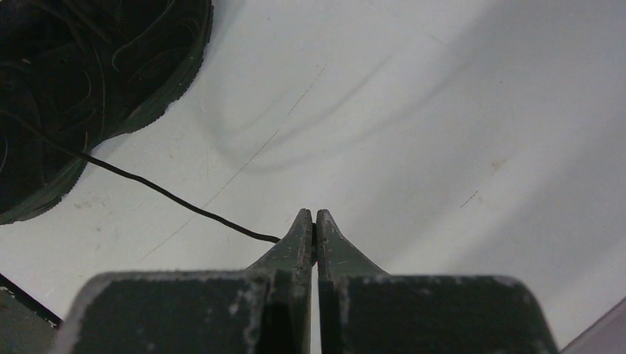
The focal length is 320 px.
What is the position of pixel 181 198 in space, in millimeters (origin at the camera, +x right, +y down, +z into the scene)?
(-128, 20, 302)

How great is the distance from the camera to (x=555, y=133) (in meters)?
0.338

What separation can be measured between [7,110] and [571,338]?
0.593 m

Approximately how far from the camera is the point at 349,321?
3.2 cm

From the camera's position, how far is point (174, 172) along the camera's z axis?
0.974 feet

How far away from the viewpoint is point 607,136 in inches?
13.64

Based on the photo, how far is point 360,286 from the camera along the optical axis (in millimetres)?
33

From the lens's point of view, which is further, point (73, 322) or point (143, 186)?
point (143, 186)

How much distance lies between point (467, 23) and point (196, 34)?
250 mm

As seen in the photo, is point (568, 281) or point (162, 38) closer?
point (162, 38)

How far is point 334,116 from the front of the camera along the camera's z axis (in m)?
0.305

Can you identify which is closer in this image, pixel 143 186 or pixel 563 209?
pixel 143 186

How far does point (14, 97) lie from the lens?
0.185 meters

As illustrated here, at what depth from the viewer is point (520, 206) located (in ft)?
1.145

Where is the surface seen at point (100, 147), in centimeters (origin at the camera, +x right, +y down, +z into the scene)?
(-19.5, -2.7, 28.5)

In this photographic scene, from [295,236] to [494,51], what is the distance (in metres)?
0.313

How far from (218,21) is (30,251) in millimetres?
277
